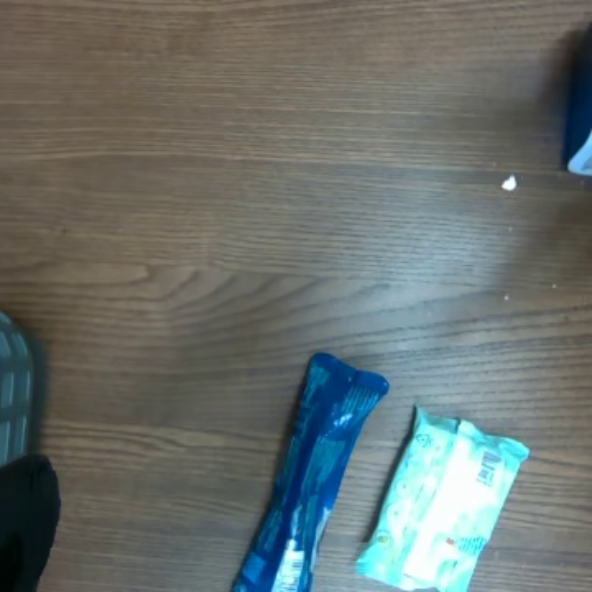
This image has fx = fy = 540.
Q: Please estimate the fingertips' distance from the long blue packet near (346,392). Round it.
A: From the end effector fingertips to the long blue packet near (346,392) it is 11 inches.
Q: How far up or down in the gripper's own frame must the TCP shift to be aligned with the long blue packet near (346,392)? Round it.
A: In the end effector's frame, the vertical correction needed to align with the long blue packet near (346,392) is 6 inches down.
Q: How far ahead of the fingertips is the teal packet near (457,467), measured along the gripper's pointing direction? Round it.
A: The teal packet near (457,467) lies ahead of the gripper tips, along the gripper axis, by 8 inches.
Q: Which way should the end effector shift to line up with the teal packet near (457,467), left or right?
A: In this image, the teal packet near (457,467) sits on the gripper's right.
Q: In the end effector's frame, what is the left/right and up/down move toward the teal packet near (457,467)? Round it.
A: Aligning the claw with the teal packet near (457,467) in the end effector's frame takes 3 inches right and 8 inches down.
